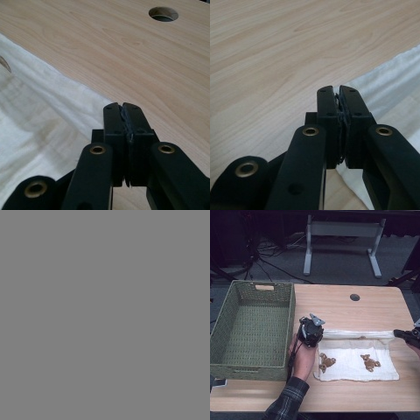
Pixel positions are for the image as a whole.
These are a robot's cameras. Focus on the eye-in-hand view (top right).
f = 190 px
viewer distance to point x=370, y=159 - 7.6 cm.
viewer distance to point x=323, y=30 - 25.5 cm.
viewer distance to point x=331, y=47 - 23.8 cm.
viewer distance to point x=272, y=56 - 23.3 cm.
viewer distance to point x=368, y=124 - 8.2 cm.
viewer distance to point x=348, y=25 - 25.9 cm.
